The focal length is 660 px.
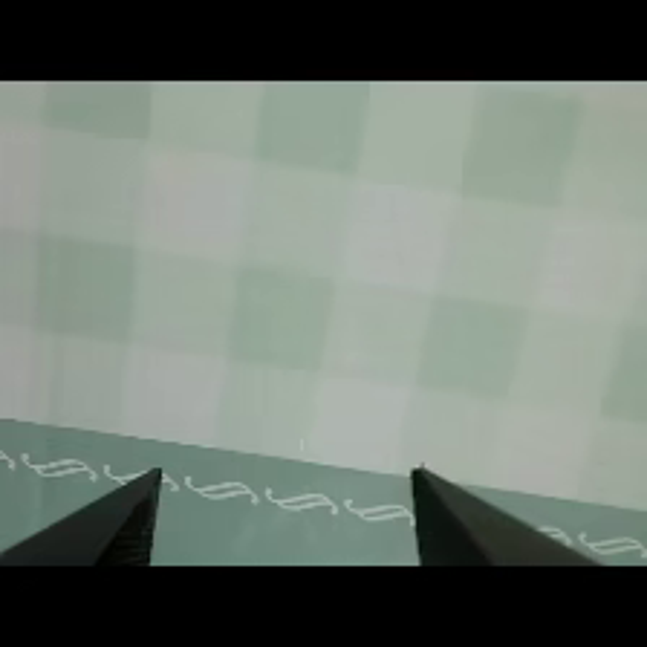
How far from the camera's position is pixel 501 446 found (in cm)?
28.5

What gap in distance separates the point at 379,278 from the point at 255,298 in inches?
2.01

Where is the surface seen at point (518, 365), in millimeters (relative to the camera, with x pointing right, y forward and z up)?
(99, 276, -2)

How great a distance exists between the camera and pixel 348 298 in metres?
0.270

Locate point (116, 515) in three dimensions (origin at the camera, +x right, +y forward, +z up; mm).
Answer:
(-39, 156, -37)

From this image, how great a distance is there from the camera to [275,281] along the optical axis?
26.8 centimetres

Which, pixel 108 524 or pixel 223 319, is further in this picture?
pixel 223 319

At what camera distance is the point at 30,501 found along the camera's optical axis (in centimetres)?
29.1

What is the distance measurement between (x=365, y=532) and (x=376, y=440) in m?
0.044

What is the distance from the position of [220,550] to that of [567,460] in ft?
0.514

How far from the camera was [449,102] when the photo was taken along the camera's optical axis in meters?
0.251

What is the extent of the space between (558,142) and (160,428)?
19.7cm

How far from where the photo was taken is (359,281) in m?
0.268

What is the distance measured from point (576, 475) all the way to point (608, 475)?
14 millimetres

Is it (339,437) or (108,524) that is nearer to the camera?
(108,524)

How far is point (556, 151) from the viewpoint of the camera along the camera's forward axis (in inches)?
10.08

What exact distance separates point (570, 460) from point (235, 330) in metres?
0.155

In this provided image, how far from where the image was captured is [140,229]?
0.862 feet

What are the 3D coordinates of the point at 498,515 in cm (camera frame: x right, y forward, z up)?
(5.2, 15.9, -3.7)

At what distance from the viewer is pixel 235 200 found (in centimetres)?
26.0

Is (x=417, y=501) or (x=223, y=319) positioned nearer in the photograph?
(x=417, y=501)
